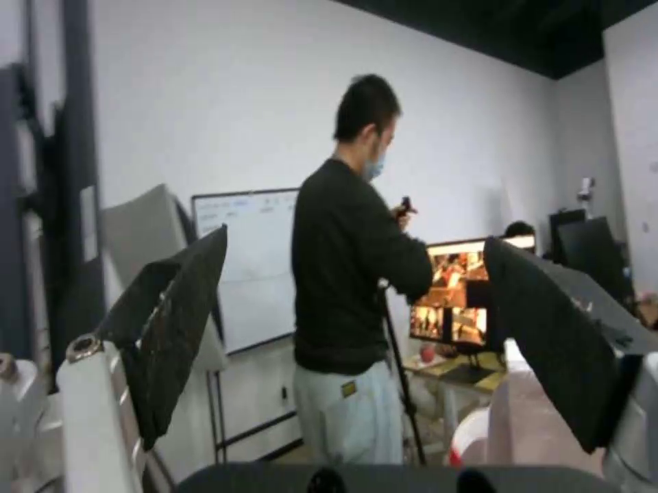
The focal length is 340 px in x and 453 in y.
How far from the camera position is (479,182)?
4.843 meters

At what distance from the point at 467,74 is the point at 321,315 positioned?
4.750m

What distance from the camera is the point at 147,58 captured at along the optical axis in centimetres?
261.3

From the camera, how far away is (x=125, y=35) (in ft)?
8.347

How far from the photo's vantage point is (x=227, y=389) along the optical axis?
2803 millimetres

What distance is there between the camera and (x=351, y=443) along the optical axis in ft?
3.607

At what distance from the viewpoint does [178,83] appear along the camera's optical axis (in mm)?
2721

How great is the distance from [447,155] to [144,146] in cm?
361.2

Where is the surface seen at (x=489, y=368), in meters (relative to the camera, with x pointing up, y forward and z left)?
(-0.431, 1.593, -0.773)

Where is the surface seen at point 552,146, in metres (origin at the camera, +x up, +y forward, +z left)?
(1.411, 6.074, -4.120)

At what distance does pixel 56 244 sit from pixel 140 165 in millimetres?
2316

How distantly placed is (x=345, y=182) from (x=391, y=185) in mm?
2900

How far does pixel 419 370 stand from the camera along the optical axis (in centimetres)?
177.6

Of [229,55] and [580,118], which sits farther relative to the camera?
[580,118]

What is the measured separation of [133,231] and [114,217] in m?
0.106

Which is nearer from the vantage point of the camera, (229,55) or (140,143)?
(140,143)

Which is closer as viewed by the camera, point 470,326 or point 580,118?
point 470,326

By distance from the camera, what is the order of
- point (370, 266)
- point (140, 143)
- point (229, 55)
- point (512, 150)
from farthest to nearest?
point (512, 150) → point (229, 55) → point (140, 143) → point (370, 266)

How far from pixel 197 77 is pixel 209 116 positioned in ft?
0.874

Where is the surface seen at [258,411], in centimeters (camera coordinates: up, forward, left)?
(-107.7, 293.5, 60.9)

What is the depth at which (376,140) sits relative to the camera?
1.308m

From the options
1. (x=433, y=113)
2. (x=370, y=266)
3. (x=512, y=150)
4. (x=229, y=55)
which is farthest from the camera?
(x=512, y=150)

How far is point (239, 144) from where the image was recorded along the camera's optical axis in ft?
9.662
